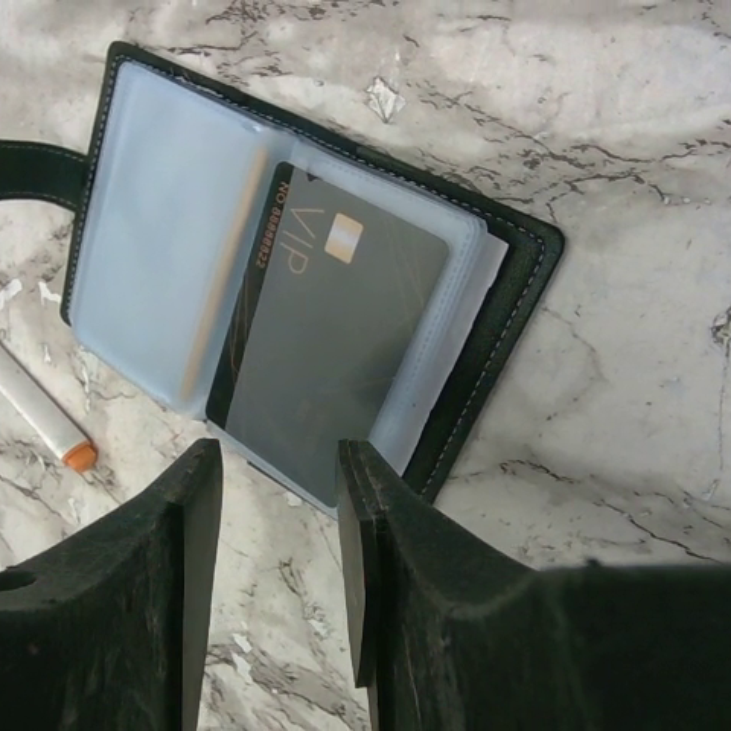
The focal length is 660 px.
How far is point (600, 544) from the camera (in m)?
0.17
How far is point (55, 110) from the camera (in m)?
0.24
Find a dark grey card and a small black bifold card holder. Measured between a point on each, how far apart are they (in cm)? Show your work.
Dark grey card: at (344, 265), depth ≈ 17.1 cm
Small black bifold card holder: at (303, 285), depth ≈ 18.0 cm
Offset in the image plane ≈ 1.1 cm
Depth offset = 18.0 - 17.1 = 0.9 cm
Distance = √(offset in the image plane² + depth offset²) = √(1.1² + 0.9²) = 1.4 cm
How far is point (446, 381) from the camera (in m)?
0.17
